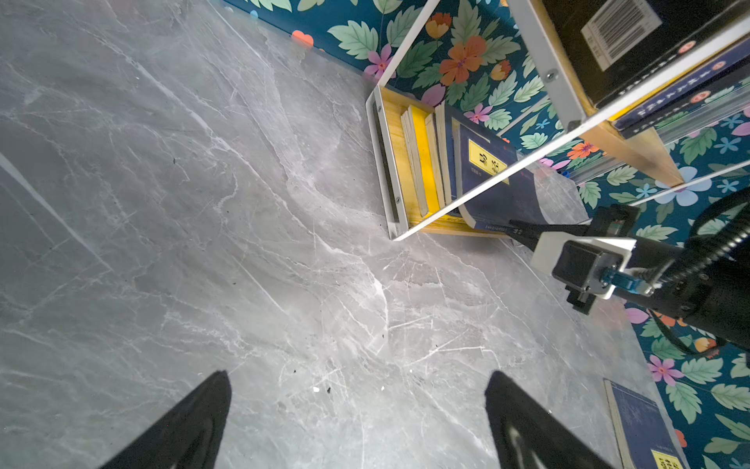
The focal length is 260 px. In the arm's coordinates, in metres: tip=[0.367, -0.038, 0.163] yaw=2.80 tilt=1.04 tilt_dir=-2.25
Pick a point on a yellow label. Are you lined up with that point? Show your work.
Yellow label: at (483, 160)
Going straight down, the gripper lands at: (266, 387)
Gap right in the picture ≈ 0.210 m
Gap up in the picture ≈ 0.235 m
Picture right, in the arm's axes = (cos(yaw), sin(yaw)) = (cos(2.80), sin(2.80)) = (-0.942, 0.335)
Picture up, in the arm's axes = (-sin(yaw), cos(yaw)) = (-0.335, -0.942)
Move = gap right × picture right + gap up × picture up = 0.210 × (-0.942, 0.335) + 0.235 × (-0.335, -0.942) = (-0.277, -0.151) m
Goal = tip + move = (0.367, -0.038) + (-0.277, -0.151) = (0.090, -0.189) m
Distance to move = √((-0.277)² + (-0.151)²) = 0.315 m
Lined up (within 0.02 m)? 0.315 ≥ 0.02, so no
